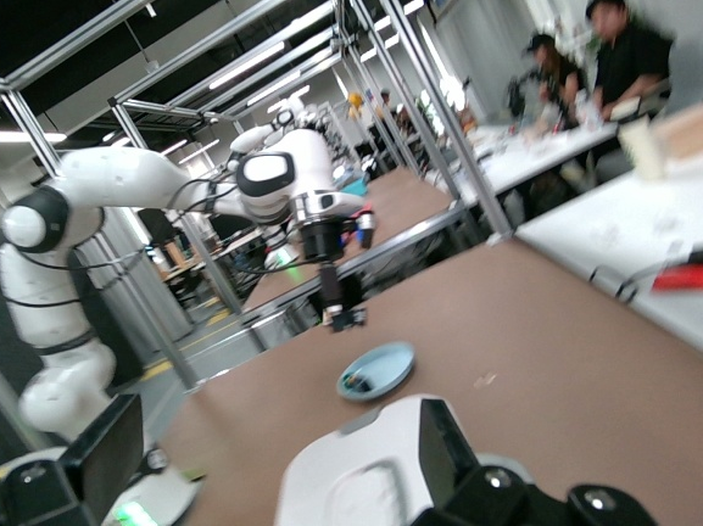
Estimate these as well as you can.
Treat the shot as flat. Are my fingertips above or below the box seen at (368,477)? The fingertips appear above the box seen at (368,477) in the shot.
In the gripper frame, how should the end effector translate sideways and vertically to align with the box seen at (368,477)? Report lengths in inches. The sideways and vertical offset from the gripper's axis to the box seen at (368,477) is 2.7 inches to the right and 9.0 inches down.
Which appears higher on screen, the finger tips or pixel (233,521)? The finger tips are higher in the frame.
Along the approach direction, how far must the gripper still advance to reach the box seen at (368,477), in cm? Approximately 29.9 centimeters.
